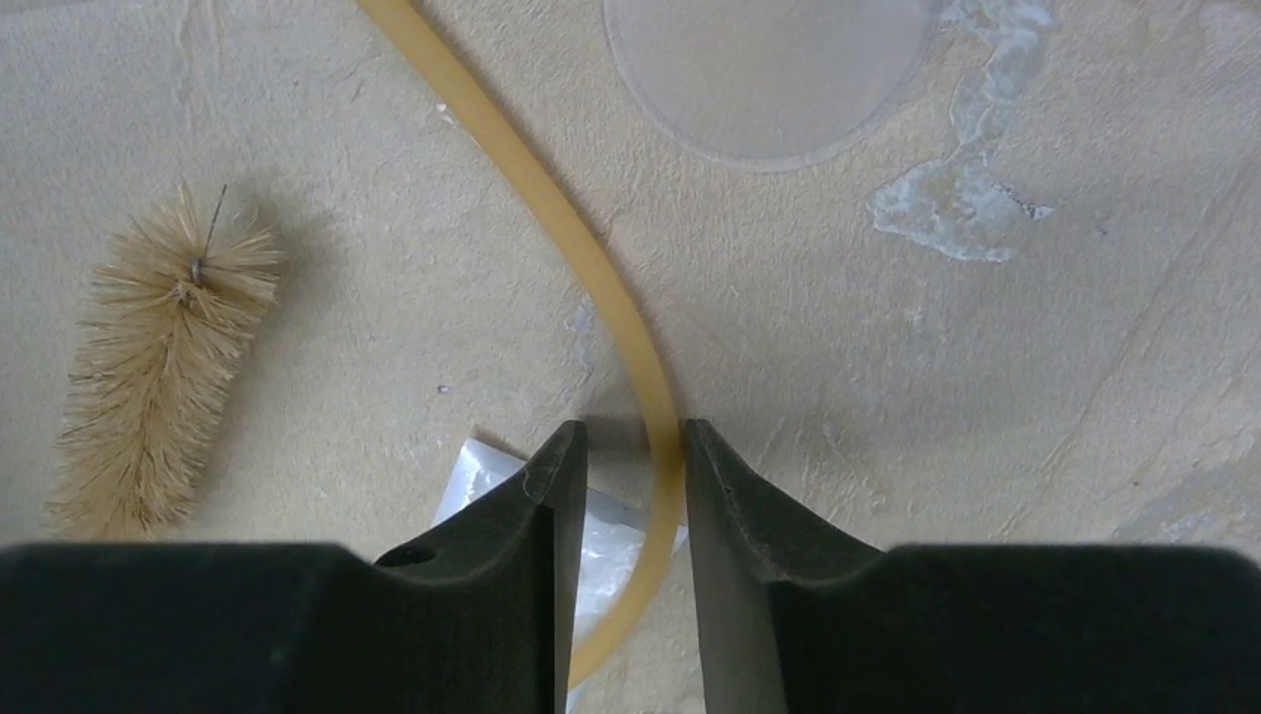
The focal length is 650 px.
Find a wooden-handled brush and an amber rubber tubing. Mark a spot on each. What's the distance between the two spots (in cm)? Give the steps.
Wooden-handled brush: pixel (162, 357), depth ≈ 13.9 cm
Amber rubber tubing: pixel (595, 274), depth ≈ 13.8 cm
Difference in the image plane ≈ 9.6 cm
Depth difference = 13.9 − 13.8 = 0.1 cm
Distance = √(difference in the image plane² + depth difference²) = √(9.6² + 0.1²) = 9.6 cm
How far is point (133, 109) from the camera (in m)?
0.128
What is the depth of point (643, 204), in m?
0.134
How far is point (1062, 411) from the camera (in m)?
0.149
